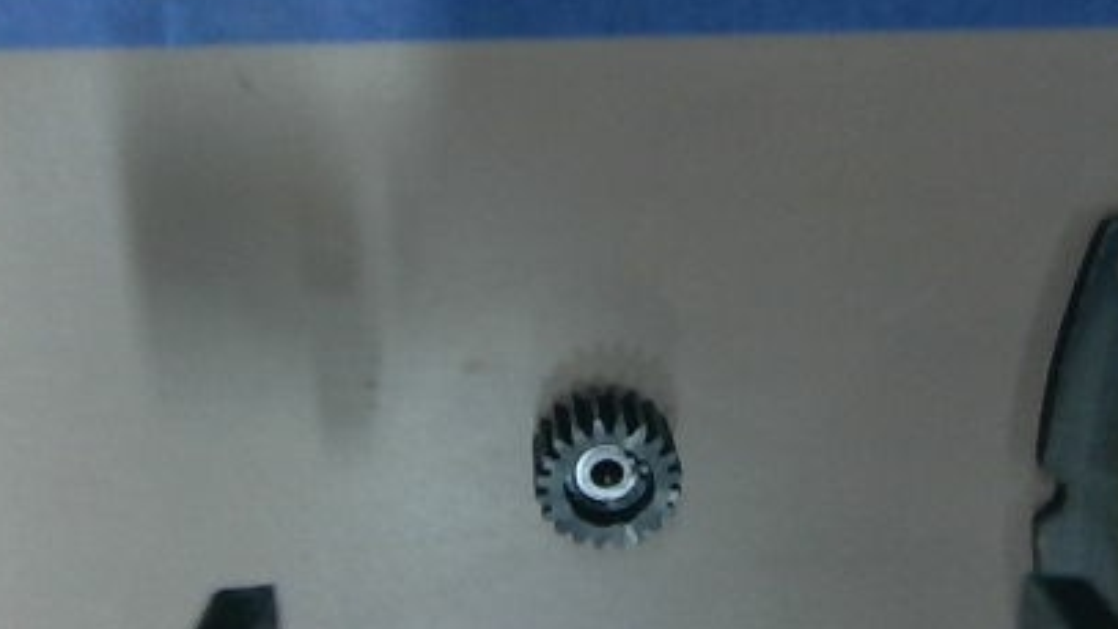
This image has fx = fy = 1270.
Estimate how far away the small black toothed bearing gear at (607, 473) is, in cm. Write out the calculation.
Actual size ~ 2.6 cm
Edges: (607, 388), (607, 545)
Size in the image = 545 - 388 = 157 px
Distance = focal length * actual size / size in the image = 1270 * 2.6 / 157 = 21.0 cm
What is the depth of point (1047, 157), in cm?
18.9
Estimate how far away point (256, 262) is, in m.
0.19
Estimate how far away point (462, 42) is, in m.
0.18
